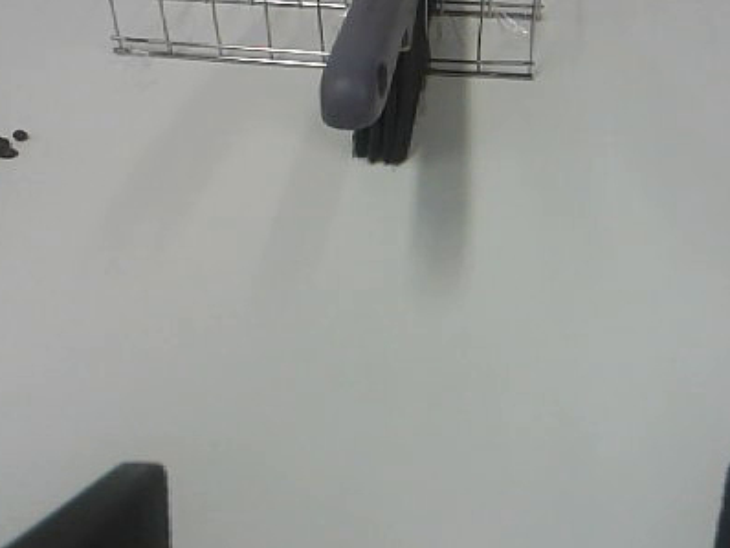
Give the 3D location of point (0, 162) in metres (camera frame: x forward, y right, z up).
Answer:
(0.599, -0.225, 0.069)

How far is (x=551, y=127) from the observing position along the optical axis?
1.976 feet

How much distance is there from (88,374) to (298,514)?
0.137 m

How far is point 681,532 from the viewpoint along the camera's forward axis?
391 mm

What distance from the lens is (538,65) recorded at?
0.655m

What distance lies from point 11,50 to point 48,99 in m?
0.074

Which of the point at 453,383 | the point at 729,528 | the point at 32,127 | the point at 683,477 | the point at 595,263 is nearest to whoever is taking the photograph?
the point at 729,528

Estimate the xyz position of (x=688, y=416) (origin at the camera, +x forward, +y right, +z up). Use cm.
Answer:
(43.3, 15.6, -6.9)

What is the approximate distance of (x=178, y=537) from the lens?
1.331ft

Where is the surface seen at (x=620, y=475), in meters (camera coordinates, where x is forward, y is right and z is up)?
(0.413, 0.117, -0.093)

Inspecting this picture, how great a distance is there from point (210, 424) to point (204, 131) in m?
0.238

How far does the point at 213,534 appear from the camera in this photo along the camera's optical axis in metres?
0.406

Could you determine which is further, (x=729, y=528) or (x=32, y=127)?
(x=32, y=127)

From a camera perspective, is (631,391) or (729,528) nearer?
(729,528)

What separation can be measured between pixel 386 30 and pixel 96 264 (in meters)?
0.210

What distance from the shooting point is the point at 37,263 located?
1.748 feet

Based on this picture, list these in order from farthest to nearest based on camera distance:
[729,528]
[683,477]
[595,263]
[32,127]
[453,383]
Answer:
[32,127] > [595,263] > [453,383] > [683,477] > [729,528]

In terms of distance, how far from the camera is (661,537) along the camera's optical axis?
0.389m

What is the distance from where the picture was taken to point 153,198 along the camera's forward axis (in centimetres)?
56.8

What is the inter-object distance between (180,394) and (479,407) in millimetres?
147

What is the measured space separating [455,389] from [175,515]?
0.469 ft

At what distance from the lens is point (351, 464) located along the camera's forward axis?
426 mm

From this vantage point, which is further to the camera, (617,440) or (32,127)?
(32,127)
